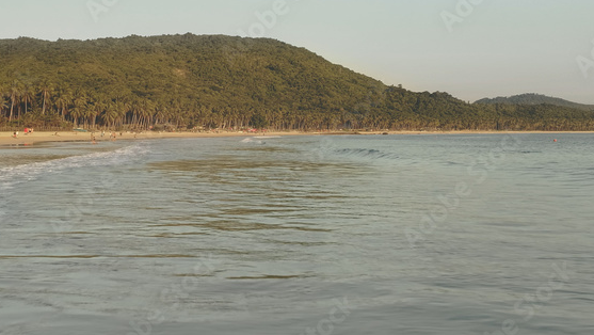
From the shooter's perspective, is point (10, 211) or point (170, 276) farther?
point (10, 211)

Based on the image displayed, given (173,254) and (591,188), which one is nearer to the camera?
(173,254)

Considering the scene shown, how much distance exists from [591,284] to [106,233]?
936 cm

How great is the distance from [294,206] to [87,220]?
6.91 meters

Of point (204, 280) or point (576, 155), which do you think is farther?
point (576, 155)

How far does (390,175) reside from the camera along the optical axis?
122 ft

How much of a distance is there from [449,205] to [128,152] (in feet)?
171

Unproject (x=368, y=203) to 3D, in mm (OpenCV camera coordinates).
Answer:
(2276, 1149, 21864)

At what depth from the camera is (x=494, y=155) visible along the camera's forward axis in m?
76.9

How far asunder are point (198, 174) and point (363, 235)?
20.8 m

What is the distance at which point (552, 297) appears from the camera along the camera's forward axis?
9.70 m

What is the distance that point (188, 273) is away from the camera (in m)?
10.3

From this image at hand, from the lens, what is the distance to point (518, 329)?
8.03 m

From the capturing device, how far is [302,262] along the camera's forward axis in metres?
11.5

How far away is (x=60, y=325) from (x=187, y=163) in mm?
39097

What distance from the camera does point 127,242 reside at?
1299 cm

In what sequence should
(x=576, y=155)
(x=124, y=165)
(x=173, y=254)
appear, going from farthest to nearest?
(x=576, y=155) > (x=124, y=165) > (x=173, y=254)

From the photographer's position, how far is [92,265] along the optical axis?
10.7m

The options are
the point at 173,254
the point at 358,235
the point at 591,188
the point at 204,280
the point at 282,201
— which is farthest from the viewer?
the point at 591,188

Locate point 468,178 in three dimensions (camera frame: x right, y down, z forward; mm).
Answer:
(8632, 510, 34627)

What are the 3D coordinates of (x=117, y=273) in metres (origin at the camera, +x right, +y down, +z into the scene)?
(-2.86, 1.70, 10.15)

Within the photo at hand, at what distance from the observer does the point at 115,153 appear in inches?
2521

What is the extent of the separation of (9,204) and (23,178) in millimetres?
10615
